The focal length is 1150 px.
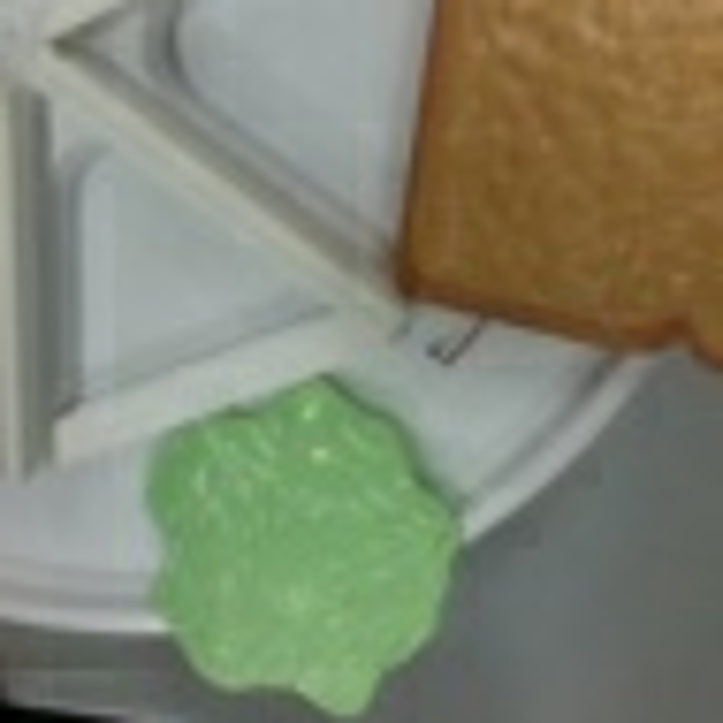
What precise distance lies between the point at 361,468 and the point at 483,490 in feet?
0.086

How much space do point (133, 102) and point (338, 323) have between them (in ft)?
0.188

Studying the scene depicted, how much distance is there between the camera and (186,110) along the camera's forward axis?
22.0 cm

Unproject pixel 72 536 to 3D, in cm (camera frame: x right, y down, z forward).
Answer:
(-6.7, 4.1, 26.8)

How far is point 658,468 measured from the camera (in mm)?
316

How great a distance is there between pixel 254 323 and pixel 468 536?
63 mm

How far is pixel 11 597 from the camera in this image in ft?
0.889

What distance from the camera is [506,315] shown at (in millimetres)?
214

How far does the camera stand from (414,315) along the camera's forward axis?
234 mm

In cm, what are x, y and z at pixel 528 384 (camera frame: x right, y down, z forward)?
(3.4, 0.5, 23.6)

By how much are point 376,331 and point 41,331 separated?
7.2 centimetres

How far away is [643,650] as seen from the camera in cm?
34.1

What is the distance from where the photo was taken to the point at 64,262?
23.9cm

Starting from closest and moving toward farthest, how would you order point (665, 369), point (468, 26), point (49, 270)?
point (468, 26) < point (49, 270) < point (665, 369)

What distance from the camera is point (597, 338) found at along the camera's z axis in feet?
0.687

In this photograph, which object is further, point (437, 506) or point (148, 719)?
point (148, 719)

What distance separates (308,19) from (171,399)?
0.270ft

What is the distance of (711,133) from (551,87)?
2.7 centimetres

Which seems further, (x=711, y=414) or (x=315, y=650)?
(x=711, y=414)

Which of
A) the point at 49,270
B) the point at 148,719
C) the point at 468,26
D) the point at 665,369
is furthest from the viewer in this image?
the point at 148,719

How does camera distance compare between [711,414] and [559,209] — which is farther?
[711,414]

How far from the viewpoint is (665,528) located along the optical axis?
0.323 meters

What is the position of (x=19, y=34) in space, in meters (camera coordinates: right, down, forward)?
(-0.061, -0.058, 0.208)
